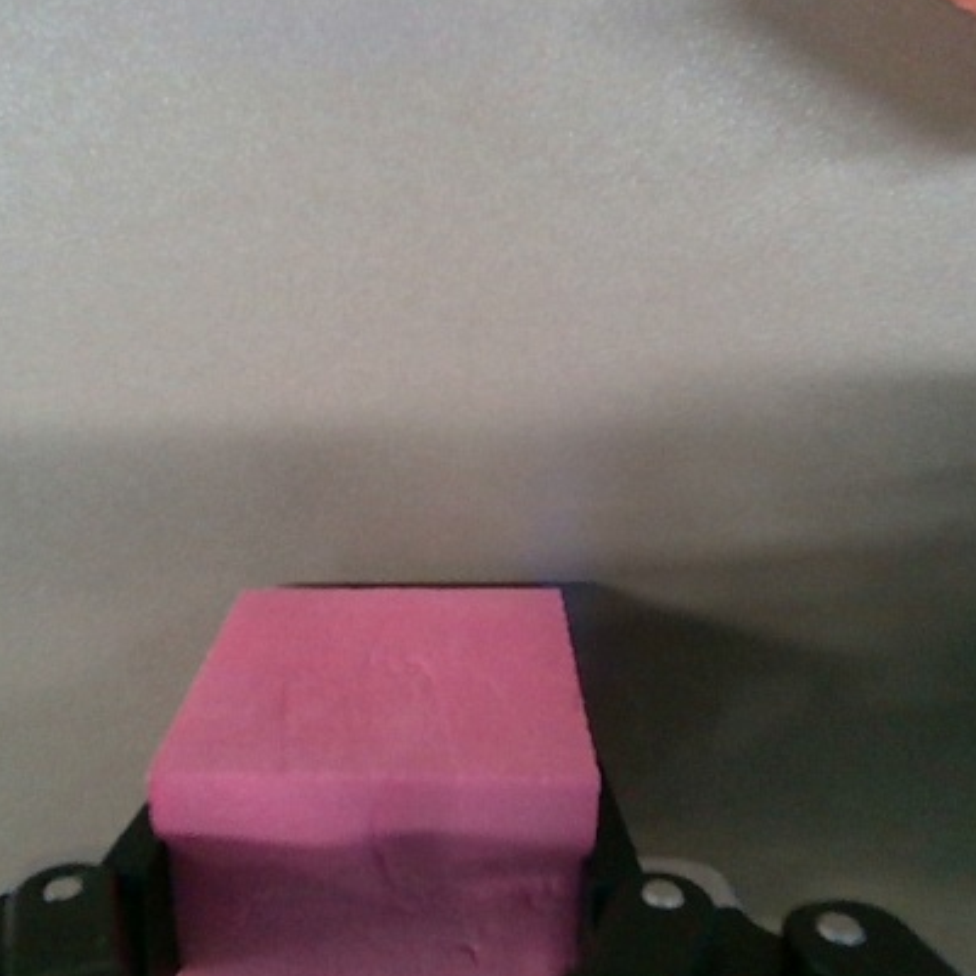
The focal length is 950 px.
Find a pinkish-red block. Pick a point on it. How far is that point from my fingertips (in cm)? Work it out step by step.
Where the fingertips would meet: at (389, 834), depth: about 16.4 cm
Pinkish-red block: at (373, 782), depth: about 11.8 cm
Forward = object depth - fingertip depth = 11.8 - 16.4 = -4.6 cm
Right of the fingertips: about 0.1 cm
Down from the fingertips: about -2.4 cm
Distance = sqrt(forward^2 + right^2 + down^2) = sqrt((-4.6)^2 + 0.1^2 + (-2.4)^2) = 5.2 cm
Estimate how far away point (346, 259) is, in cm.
17.0
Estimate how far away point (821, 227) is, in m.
0.166
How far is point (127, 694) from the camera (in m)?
0.190
